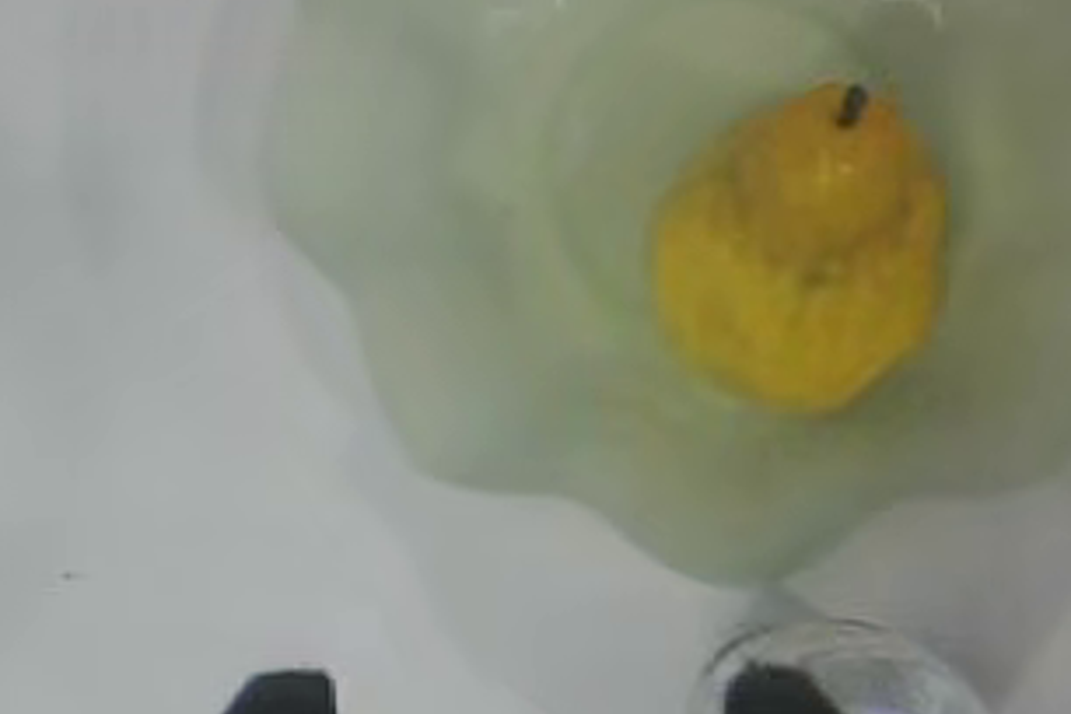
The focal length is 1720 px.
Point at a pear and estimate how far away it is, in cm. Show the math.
Location: (799, 246)
Opposite edges: (679, 355), (928, 156)
Size in the image = sqrt((928 - 679)^2 + (355 - 156)^2) = 319 px
Actual size ≈ 7.1 cm
Depth = focal length * actual size / size in the image = 1720 * 7.1 / 319 = 38.3 cm
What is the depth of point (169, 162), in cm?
46.5
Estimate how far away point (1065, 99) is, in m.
0.42
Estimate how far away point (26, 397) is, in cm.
45.7
